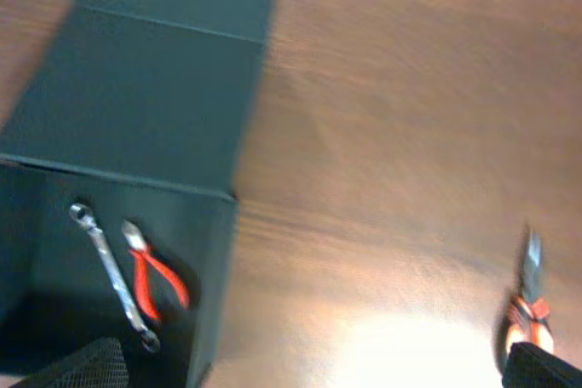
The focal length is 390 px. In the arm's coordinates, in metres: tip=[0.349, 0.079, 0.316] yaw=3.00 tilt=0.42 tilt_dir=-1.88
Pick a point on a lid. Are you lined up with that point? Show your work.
Lid: at (130, 114)
Spot straight below the gripper: (293, 244)
Offset right in the picture ≈ -0.150 m
Offset up in the picture ≈ 0.123 m
Picture right, in the arm's axes = (cos(yaw), sin(yaw)) = (cos(3.00), sin(3.00)) = (-0.990, 0.141)
Picture up, in the arm's axes = (-sin(yaw), cos(yaw)) = (-0.141, -0.990)
Move = offset right × picture right + offset up × picture up = -0.150 × (-0.990, 0.141) + 0.123 × (-0.141, -0.990) = (0.131, -0.143) m
New position = tip + move = (0.349, 0.079) + (0.131, -0.143) = (0.480, -0.064) m
Length of the move = √(0.131² + (-0.143)²) = 0.194 m
Lined up (within 0.02 m)? 0.194 ≥ 0.02, so no
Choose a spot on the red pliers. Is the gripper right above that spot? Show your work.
Red pliers: at (141, 249)
Spot straight below the gripper: (293, 244)
Offset right in the picture ≈ -0.158 m
Offset up in the picture ≈ -0.004 m
Picture right, in the arm's axes = (cos(yaw), sin(yaw)) = (cos(3.00), sin(3.00)) = (-0.990, 0.141)
Picture up, in the arm's axes = (-sin(yaw), cos(yaw)) = (-0.141, -0.990)
Move = offset right × picture right + offset up × picture up = -0.158 × (-0.990, 0.141) + (-0.004) × (-0.141, -0.990) = (0.157, -0.018) m
New position = tip + move = (0.349, 0.079) + (0.157, -0.018) = (0.506, 0.061) m
Length of the move = √(0.157² + (-0.018)²) = 0.158 m
Lined up (within 0.02 m)? 0.158 ≥ 0.02, so no
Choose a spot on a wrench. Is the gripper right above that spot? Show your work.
Wrench: at (81, 214)
Spot straight below the gripper: (293, 244)
Offset right in the picture ≈ -0.218 m
Offset up in the picture ≈ 0.032 m
Picture right, in the arm's axes = (cos(yaw), sin(yaw)) = (cos(3.00), sin(3.00)) = (-0.990, 0.141)
Picture up, in the arm's axes = (-sin(yaw), cos(yaw)) = (-0.141, -0.990)
Move = offset right × picture right + offset up × picture up = -0.218 × (-0.990, 0.141) + 0.032 × (-0.141, -0.990) = (0.211, -0.062) m
New position = tip + move = (0.349, 0.079) + (0.211, -0.062) = (0.560, 0.017) m
Length of the move = √(0.211² + (-0.062)²) = 0.220 m
Lined up (within 0.02 m)? 0.220 ≥ 0.02, so no
